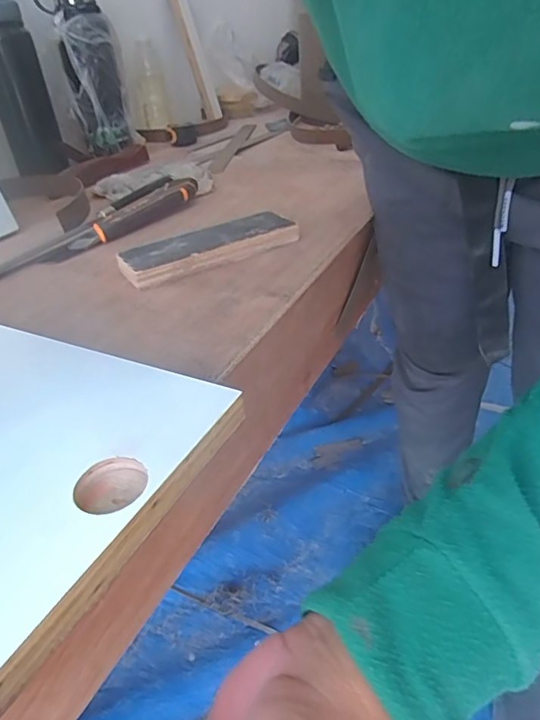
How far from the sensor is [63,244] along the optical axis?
0.555 m

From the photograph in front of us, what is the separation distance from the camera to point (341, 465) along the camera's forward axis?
1.084 m

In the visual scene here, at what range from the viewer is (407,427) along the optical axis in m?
0.781

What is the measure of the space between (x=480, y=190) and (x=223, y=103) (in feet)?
2.943

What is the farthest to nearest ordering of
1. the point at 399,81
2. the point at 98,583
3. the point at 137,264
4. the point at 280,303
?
1. the point at 137,264
2. the point at 280,303
3. the point at 399,81
4. the point at 98,583

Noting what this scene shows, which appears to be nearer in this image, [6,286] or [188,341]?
[188,341]

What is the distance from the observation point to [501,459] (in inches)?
8.36

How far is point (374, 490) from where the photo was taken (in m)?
1.052

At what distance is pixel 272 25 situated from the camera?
143.7 centimetres

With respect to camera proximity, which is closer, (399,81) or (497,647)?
(497,647)

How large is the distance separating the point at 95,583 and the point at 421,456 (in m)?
0.673

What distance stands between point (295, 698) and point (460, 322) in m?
0.519

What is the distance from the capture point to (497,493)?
0.650 feet

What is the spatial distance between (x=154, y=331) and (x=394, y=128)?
222 mm

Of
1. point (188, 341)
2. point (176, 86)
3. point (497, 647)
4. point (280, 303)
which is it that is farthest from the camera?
point (176, 86)

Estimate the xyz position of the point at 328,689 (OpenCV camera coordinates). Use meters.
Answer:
(0.020, 0.112, 0.165)

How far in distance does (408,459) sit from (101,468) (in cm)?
66.2

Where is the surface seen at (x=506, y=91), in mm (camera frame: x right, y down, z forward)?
(96, -109, 206)

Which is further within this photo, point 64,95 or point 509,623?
point 64,95

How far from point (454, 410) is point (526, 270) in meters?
0.290

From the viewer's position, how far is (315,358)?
56.9cm

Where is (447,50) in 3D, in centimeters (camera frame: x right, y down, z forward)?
(7.1, -12.2, 20.2)

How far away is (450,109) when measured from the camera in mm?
232
